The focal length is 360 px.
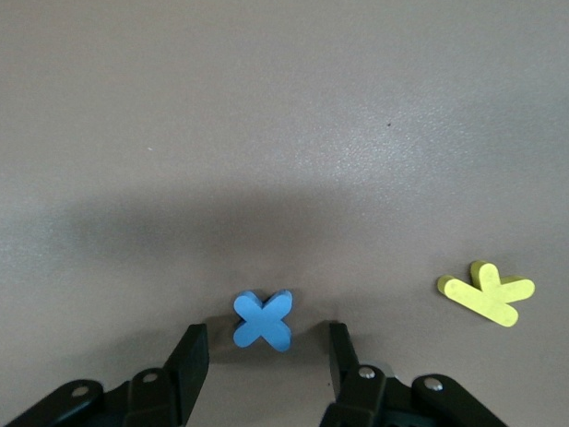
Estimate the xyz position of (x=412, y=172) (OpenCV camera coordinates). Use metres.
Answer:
(0.054, -0.017, 0.150)

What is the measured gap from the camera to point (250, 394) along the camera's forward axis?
15.7 centimetres

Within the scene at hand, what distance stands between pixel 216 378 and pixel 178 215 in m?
0.074

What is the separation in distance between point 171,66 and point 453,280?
0.148m

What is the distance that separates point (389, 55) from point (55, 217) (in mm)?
159

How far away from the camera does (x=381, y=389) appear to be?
0.106 m

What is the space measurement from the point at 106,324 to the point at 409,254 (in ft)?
0.445

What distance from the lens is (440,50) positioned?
0.147m

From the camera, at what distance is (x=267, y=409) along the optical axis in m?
0.157

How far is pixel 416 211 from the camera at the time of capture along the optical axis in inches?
5.94

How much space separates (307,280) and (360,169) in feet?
0.173

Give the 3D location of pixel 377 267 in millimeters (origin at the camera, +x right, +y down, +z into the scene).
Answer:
(40, 23, 153)

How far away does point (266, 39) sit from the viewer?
0.149 m

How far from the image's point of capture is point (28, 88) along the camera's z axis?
0.501 feet

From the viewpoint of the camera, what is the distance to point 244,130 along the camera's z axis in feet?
0.496

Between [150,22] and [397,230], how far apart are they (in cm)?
13.6

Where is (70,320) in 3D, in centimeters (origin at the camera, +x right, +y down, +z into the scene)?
(-9.4, 4.7, 15.7)

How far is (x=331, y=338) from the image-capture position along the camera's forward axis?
0.142 metres
